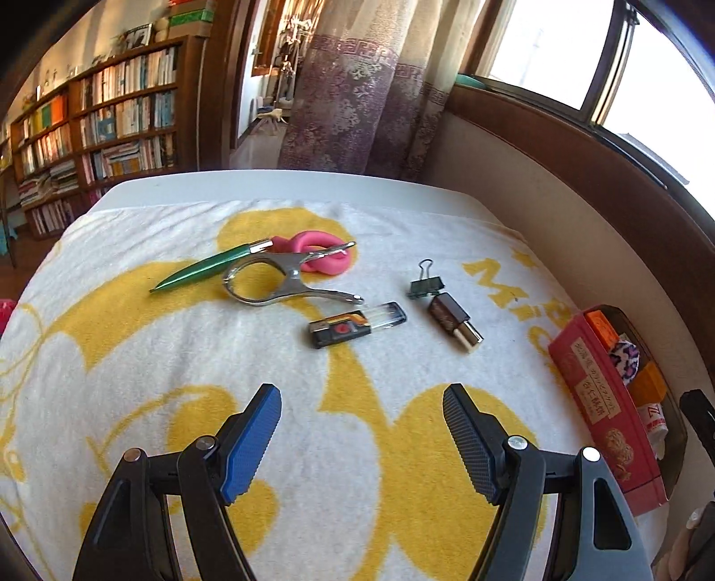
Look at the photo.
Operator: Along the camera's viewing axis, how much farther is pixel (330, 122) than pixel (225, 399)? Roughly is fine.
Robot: 41 cm
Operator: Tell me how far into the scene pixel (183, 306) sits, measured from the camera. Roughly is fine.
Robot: 19 cm
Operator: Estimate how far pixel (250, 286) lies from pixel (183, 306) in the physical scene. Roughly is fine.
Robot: 6 cm
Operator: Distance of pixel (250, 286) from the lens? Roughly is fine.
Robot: 22 cm
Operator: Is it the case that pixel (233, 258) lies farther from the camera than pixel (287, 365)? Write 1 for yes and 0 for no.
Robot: 1
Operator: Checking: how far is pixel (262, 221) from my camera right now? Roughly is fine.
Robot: 29 cm
